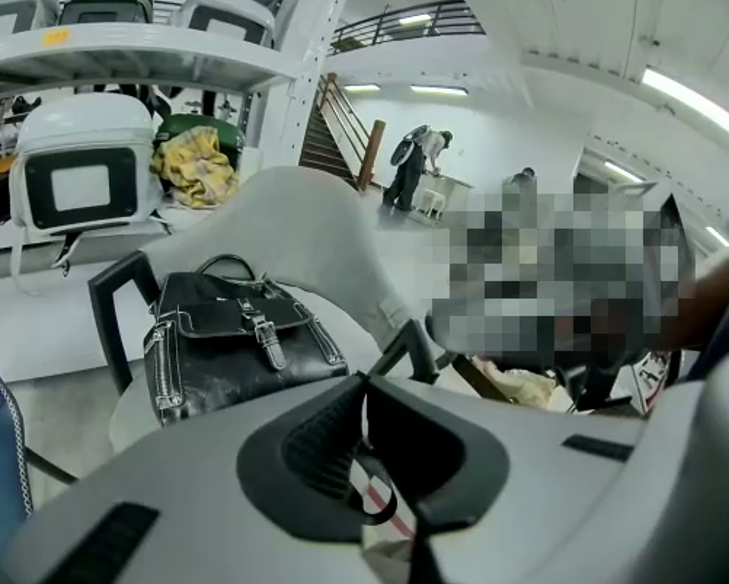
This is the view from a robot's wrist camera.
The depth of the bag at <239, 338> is 10.0 in.
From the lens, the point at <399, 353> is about 13.8 in away.
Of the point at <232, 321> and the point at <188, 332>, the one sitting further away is the point at <232, 321>.
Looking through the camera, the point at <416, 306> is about 15.4 in away.
